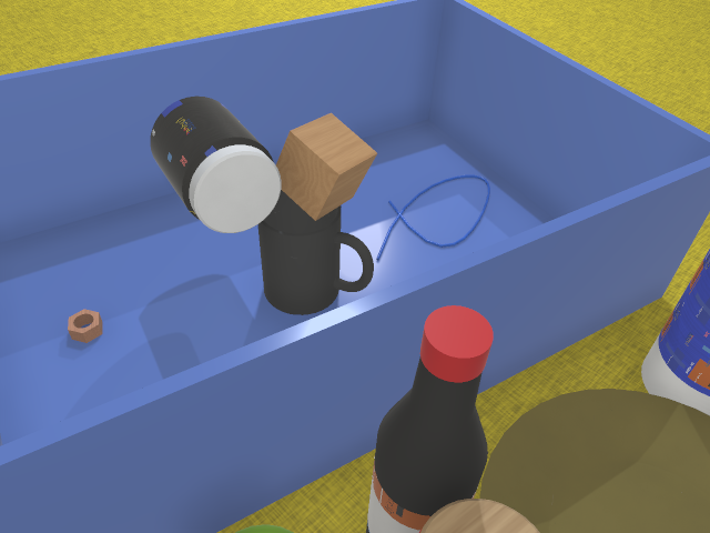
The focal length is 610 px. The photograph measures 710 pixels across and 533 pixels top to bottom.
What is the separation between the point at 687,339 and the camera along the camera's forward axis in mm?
471

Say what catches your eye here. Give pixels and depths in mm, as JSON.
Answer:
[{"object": "block", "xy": [323, 164], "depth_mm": 479}, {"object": "jar", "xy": [215, 164], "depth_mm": 454}, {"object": "mug", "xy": [306, 259], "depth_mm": 524}, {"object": "nut", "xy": [84, 320], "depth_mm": 550}]

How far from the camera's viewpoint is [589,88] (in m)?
0.59

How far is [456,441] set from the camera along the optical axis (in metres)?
0.29

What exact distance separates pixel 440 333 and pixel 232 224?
27.5 cm

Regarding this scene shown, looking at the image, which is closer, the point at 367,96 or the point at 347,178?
the point at 347,178

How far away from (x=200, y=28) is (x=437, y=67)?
477 millimetres

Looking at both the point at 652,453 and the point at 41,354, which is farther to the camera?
the point at 41,354

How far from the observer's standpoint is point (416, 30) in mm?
739

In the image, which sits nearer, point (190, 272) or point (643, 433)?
point (643, 433)

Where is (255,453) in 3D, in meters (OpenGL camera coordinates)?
(-0.063, -0.119, -0.387)

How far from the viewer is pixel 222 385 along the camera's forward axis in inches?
12.83

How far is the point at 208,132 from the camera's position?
0.48 meters

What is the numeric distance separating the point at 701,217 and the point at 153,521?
19.68 inches

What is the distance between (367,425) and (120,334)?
0.25 meters

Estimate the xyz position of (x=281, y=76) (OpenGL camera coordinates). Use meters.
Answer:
(-0.083, 0.213, -0.680)

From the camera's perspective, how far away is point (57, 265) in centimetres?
60.7

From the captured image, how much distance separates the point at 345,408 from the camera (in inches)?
16.21
